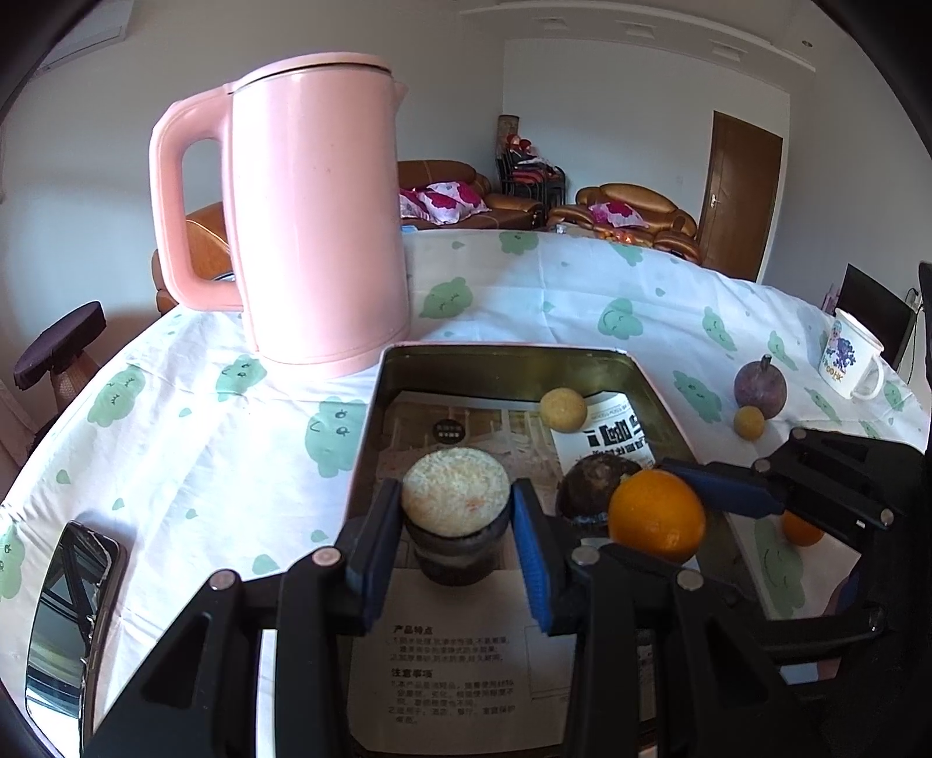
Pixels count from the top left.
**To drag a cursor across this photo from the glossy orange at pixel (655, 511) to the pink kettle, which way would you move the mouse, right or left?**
Left.

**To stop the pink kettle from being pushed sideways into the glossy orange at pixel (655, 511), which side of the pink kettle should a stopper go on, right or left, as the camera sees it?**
Right.

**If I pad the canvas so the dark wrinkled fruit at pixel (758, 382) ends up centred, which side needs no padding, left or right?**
Left.

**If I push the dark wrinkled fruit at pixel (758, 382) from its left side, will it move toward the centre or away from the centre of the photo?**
Away from the centre.

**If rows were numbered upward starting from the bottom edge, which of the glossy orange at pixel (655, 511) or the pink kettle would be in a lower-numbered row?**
The glossy orange.

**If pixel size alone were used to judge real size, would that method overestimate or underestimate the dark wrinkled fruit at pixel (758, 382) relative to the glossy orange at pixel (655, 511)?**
Underestimate.

